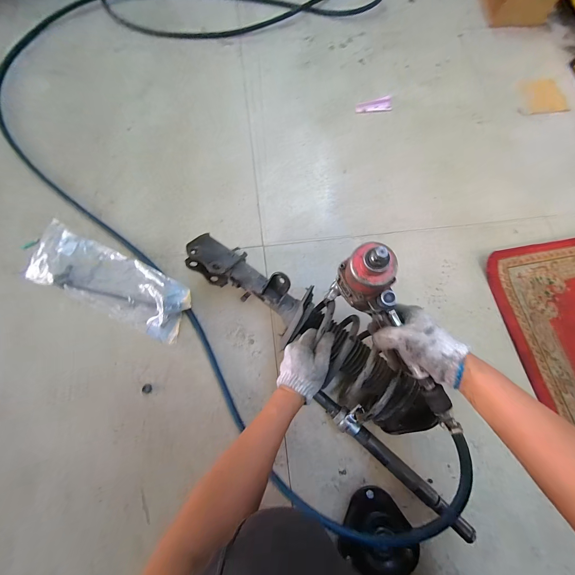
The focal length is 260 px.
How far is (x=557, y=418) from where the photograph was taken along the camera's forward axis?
0.269 metres

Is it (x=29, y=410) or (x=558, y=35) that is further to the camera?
(x=558, y=35)

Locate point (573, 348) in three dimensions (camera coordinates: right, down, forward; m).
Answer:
(0.714, 0.151, 0.639)

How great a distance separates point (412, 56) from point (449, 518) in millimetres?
1300

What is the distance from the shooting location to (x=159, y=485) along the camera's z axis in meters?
0.514

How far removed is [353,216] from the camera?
713 mm

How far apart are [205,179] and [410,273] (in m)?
0.631

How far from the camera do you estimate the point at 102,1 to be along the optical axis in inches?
39.02

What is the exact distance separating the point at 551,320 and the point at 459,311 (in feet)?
0.758

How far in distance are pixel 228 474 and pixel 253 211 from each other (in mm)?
597

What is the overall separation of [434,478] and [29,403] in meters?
0.895

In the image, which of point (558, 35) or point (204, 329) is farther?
point (558, 35)

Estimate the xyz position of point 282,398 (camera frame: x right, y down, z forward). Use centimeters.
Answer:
(-0.8, 18.2, 41.9)

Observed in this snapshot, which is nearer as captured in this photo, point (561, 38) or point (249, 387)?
point (249, 387)

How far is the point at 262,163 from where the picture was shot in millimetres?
753

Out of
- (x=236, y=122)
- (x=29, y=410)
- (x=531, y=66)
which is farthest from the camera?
(x=531, y=66)

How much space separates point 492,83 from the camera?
895mm

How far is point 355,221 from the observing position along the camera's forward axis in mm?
709

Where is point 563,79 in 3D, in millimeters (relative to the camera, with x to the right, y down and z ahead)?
(955, -720, 887)

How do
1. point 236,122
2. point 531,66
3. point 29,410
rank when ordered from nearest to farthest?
point 29,410 < point 236,122 < point 531,66

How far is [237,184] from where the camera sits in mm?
741

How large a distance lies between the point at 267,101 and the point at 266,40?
0.306 metres

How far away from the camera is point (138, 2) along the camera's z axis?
97.4 centimetres
